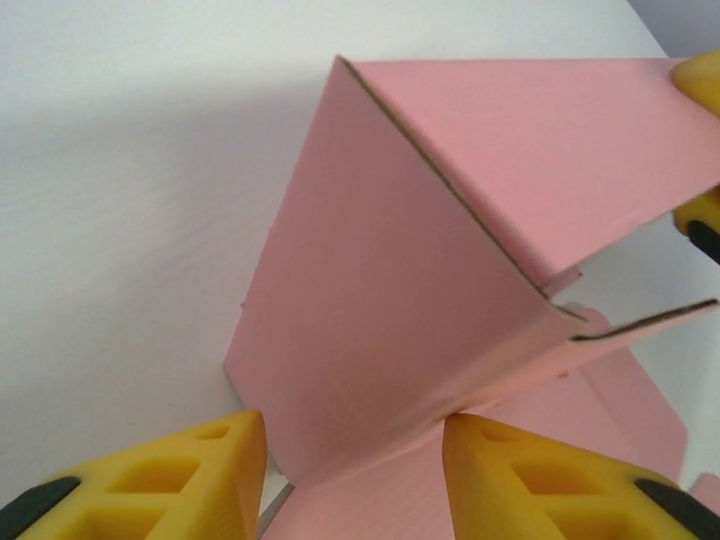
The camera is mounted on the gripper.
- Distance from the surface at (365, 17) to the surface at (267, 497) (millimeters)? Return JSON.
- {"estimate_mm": 236}
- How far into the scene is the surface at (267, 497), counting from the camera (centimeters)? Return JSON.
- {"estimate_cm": 12.5}
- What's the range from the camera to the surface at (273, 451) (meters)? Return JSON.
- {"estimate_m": 0.122}
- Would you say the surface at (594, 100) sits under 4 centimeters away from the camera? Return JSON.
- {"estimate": false}
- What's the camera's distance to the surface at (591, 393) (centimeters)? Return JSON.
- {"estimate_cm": 21.4}
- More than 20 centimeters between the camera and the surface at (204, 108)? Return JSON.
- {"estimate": false}
